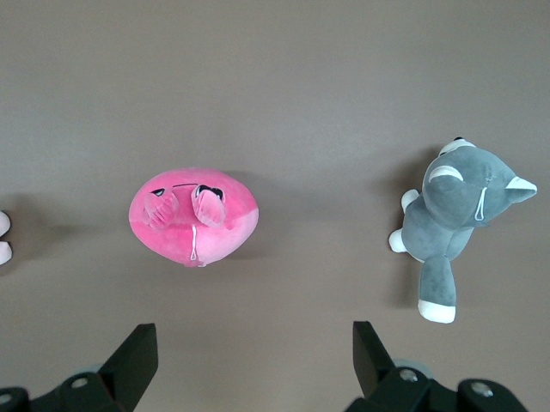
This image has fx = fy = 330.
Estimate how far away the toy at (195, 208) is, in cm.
46.7
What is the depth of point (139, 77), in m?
0.558
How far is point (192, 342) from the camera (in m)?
0.610
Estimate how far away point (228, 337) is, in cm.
60.9
